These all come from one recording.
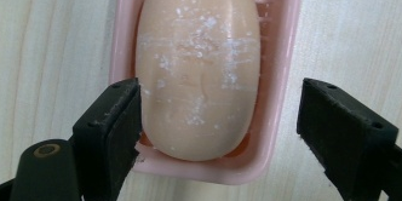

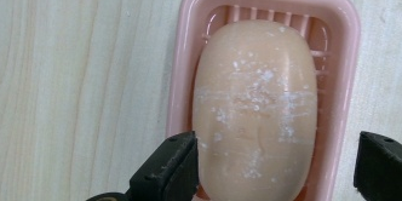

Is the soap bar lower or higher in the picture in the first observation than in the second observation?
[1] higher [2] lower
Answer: 1
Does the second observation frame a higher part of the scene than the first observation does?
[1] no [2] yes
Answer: 2
